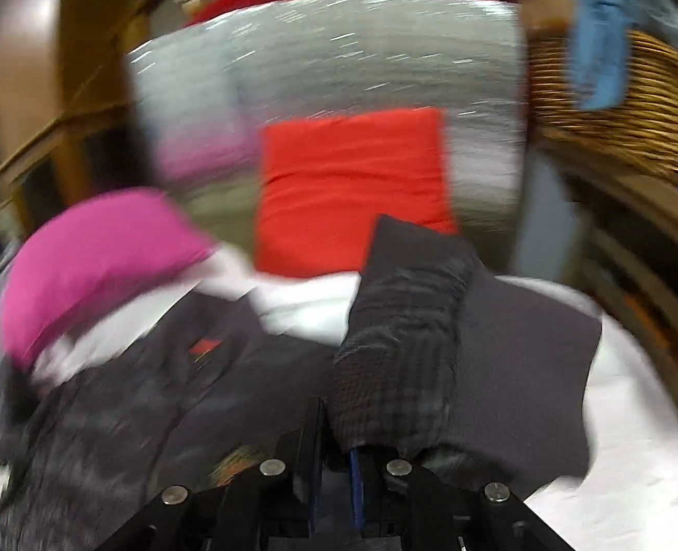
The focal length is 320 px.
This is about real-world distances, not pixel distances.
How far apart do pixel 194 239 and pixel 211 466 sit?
29.7cm

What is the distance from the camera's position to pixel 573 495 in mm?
189

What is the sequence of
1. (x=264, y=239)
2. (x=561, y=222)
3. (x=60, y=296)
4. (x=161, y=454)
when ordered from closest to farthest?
1. (x=161, y=454)
2. (x=60, y=296)
3. (x=264, y=239)
4. (x=561, y=222)

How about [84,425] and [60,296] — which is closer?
[84,425]

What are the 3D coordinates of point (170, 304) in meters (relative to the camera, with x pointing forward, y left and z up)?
(0.410, 0.240, -0.036)

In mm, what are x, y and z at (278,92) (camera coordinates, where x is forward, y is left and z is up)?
(653, 136, 438)

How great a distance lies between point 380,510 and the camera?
2.28 inches

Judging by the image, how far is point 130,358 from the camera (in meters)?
0.358

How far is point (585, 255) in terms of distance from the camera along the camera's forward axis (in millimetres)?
704

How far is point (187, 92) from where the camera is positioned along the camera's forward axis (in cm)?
65.2

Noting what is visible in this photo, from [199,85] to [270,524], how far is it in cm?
86.9

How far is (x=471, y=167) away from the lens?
0.686 meters

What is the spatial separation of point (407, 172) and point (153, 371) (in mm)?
555

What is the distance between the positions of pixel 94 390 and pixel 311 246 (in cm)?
43.4

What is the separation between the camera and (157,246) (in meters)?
0.381

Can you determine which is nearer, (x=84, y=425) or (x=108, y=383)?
(x=84, y=425)

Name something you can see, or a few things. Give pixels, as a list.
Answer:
- basket (635, 106)
- sleeve (403, 359)

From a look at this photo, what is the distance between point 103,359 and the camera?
371 millimetres
